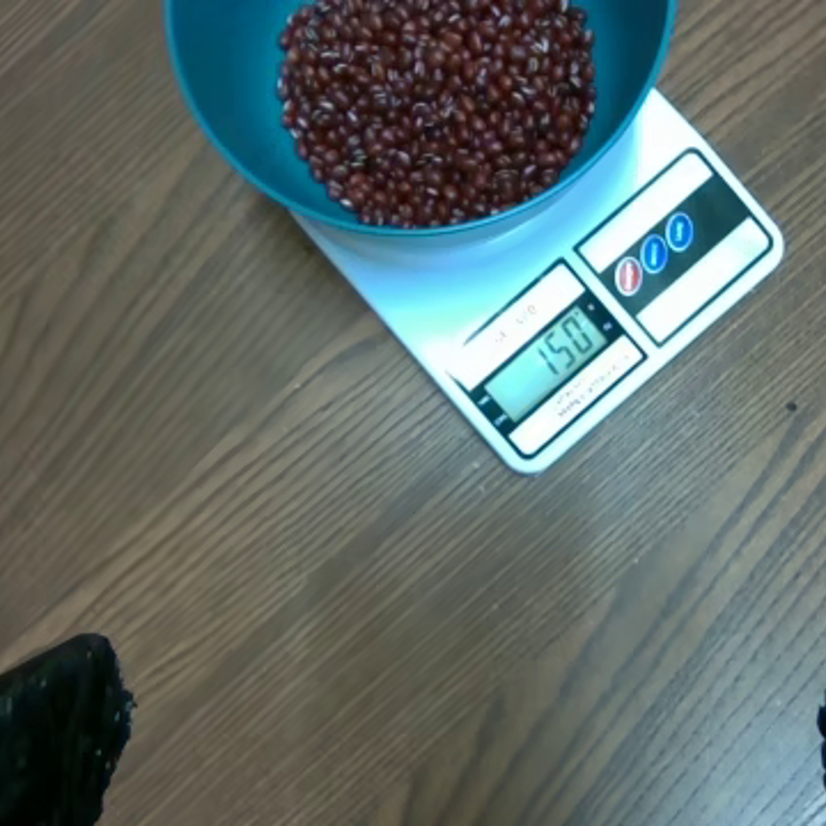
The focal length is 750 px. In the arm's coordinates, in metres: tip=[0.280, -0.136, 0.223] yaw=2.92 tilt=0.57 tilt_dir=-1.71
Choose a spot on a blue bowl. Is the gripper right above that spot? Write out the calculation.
Blue bowl: at (223, 33)
Going straight down, the gripper lands at: (514, 552)
Gap right in the picture ≈ -0.105 m
Gap up in the picture ≈ 0.190 m
Picture right, in the arm's axes = (cos(yaw), sin(yaw)) = (cos(2.92), sin(2.92)) = (-0.976, 0.220)
Picture up, in the arm's axes = (-sin(yaw), cos(yaw)) = (-0.220, -0.976)
Move = gap right × picture right + gap up × picture up = -0.105 × (-0.976, 0.220) + 0.190 × (-0.220, -0.976) = (0.061, -0.209) m
New position = tip + move = (0.280, -0.136) + (0.061, -0.209) = (0.341, -0.345) m
Length of the move = √(0.061² + (-0.209)²) = 0.218 m
Lined up (within 0.02 m)? 0.218 ≥ 0.02, so no
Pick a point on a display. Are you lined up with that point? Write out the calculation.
Display: at (570, 343)
Going straight down, the gripper lands at: (514, 552)
Gap right in the picture ≈ 0.023 m
Gap up in the picture ≈ 0.088 m
Picture right, in the arm's axes = (cos(yaw), sin(yaw)) = (cos(2.92), sin(2.92)) = (-0.976, 0.220)
Picture up, in the arm's axes = (-sin(yaw), cos(yaw)) = (-0.220, -0.976)
Move = gap right × picture right + gap up × picture up = 0.023 × (-0.976, 0.220) + 0.088 × (-0.220, -0.976) = (-0.042, -0.081) m
New position = tip + move = (0.280, -0.136) + (-0.042, -0.081) = (0.238, -0.217) m
Length of the move = √((-0.042)² + (-0.081)²) = 0.091 m
Lined up (within 0.02 m)? 0.091 ≥ 0.02, so no
